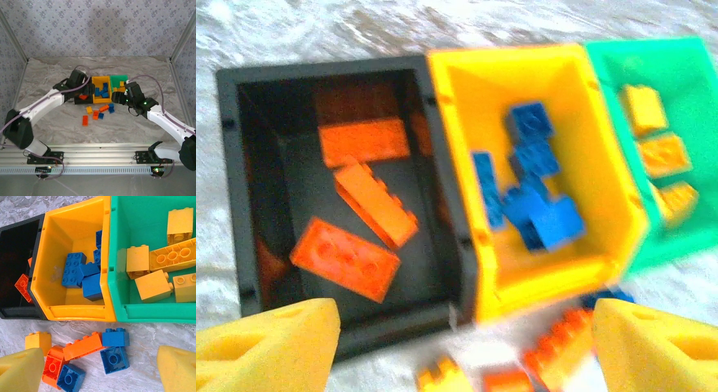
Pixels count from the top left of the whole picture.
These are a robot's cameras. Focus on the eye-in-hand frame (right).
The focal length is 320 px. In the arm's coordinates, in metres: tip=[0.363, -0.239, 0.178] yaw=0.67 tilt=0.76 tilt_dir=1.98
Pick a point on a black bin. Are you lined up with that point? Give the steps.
Black bin: at (233, 188)
Where the gripper would land if it went straight down: (415, 298)
Error right in the picture ~ -0.103 m
Error up in the picture ~ 0.056 m
Picture right, in the arm's axes = (cos(yaw), sin(yaw)) = (cos(0.67), sin(0.67)) = (0.784, 0.621)
Picture up, in the arm's axes = (-sin(yaw), cos(yaw)) = (-0.621, 0.784)
Move = error right * picture right + error up * picture up = -0.103 * (0.784, 0.621) + 0.056 * (-0.621, 0.784) = (-0.116, -0.020) m
Goal = tip + move = (0.363, -0.239) + (-0.116, -0.020) = (0.247, -0.259) m
Distance to move = sqrt((-0.116)**2 + (-0.020)**2) = 0.118 m
Lined up (within 0.02 m)? 0.118 >= 0.02, so no
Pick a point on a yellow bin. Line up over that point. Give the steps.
Yellow bin: at (447, 121)
Where the gripper would land if it went straight down: (415, 298)
Error right in the picture ~ 0.008 m
Error up in the picture ~ 0.106 m
Picture right, in the arm's axes = (cos(yaw), sin(yaw)) = (cos(0.67), sin(0.67)) = (0.784, 0.621)
Picture up, in the arm's axes = (-sin(yaw), cos(yaw)) = (-0.621, 0.784)
Move = error right * picture right + error up * picture up = 0.008 * (0.784, 0.621) + 0.106 * (-0.621, 0.784) = (-0.060, 0.088) m
Goal = tip + move = (0.363, -0.239) + (-0.060, 0.088) = (0.303, -0.151) m
Distance to move = sqrt((-0.060)**2 + 0.088**2) = 0.107 m
Lined up before the move (within 0.02 m)? 0.107 >= 0.02, so no
